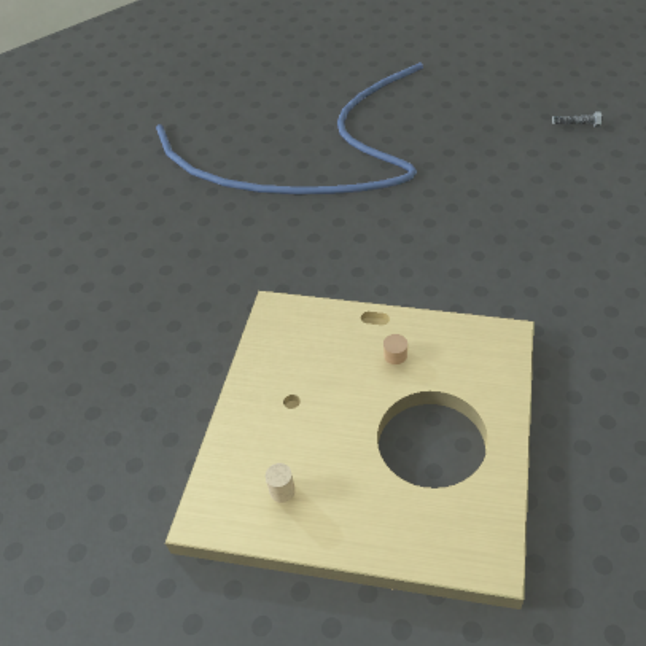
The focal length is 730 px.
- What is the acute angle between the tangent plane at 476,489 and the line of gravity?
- 90°
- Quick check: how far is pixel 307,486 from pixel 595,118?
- 28 cm
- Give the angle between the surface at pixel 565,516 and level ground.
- 0°
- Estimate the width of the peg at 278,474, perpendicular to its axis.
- 1 cm
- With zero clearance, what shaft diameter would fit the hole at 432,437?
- 4 cm
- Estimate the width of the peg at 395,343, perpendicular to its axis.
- 1 cm
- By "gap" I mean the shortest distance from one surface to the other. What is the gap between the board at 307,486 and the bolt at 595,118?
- 16 cm
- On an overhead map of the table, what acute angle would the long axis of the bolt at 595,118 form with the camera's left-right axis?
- 4°
